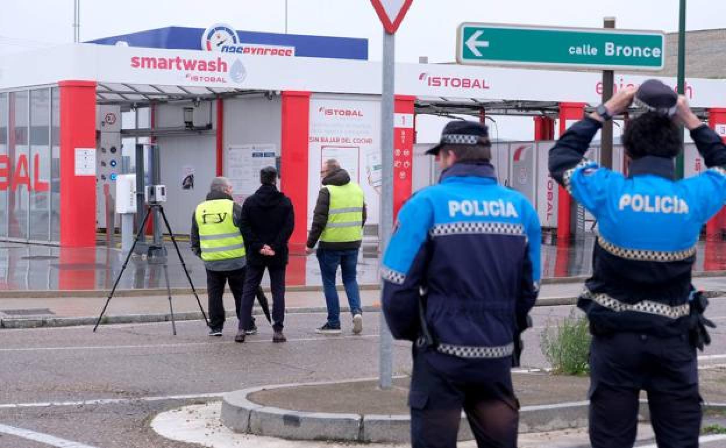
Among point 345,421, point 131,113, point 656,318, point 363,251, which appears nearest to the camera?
point 656,318

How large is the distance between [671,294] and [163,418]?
4918 millimetres

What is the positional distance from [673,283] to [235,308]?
38.1 feet

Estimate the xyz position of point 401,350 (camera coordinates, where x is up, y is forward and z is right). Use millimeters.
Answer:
(-1293, 12914, 390)

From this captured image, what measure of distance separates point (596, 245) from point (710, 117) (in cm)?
3322

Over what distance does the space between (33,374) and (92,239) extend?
17.7 m

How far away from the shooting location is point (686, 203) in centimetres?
521

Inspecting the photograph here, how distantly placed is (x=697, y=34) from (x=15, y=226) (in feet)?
132

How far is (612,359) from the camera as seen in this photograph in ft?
16.9

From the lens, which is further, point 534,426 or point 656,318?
point 534,426

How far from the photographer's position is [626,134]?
5.36 m

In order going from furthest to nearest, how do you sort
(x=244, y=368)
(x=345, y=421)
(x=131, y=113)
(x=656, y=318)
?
(x=131, y=113), (x=244, y=368), (x=345, y=421), (x=656, y=318)

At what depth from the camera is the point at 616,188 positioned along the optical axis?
5.20 meters

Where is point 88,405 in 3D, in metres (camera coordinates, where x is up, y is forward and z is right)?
(-1.39, 9.69, -2.10)

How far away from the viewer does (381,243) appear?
10312mm

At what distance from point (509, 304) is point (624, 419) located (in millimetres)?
660

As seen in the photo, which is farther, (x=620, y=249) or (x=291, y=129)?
(x=291, y=129)

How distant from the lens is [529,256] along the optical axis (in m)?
5.45

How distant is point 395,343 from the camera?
13359 millimetres

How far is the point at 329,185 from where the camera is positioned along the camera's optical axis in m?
14.4

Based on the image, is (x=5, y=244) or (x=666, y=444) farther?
(x=5, y=244)

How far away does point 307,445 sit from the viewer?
8008mm

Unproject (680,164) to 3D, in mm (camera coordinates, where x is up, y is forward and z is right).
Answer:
(1084, 23203, 5839)
